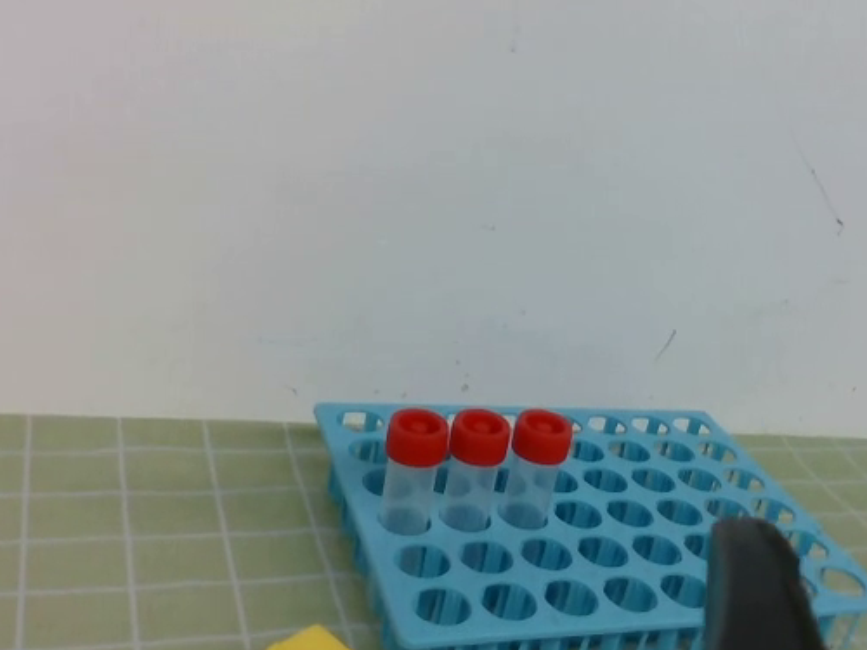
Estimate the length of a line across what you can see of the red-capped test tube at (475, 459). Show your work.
Actual size ≈ 6.6 cm
Edge pixels: (464, 529), (484, 409)
Apparent size = √((484 - 464)² + (529 - 409)²) = 122 px
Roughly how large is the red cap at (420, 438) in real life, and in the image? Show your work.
Actual size ≈ 3.0 cm
Edge pixels: (387, 438), (448, 438)
Apparent size = 448 - 387 = 61 px
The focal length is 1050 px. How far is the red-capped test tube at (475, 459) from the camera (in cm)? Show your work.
Distance = focal length × actual size / apparent size = 1050 × 6.6 / 122 = 56.8 cm
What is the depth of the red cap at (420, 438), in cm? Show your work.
Distance = focal length × actual size / apparent size = 1050 × 3.0 / 61 = 51.6 cm
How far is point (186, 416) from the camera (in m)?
0.70
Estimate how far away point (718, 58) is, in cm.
71.7
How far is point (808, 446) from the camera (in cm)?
88.1
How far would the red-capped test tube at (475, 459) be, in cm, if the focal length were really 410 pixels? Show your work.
Distance = focal length × actual size / apparent size = 410 × 6.6 / 122 = 22.2 cm
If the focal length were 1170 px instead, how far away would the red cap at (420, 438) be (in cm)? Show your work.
Distance = focal length × actual size / apparent size = 1170 × 3.0 / 61 = 57.5 cm
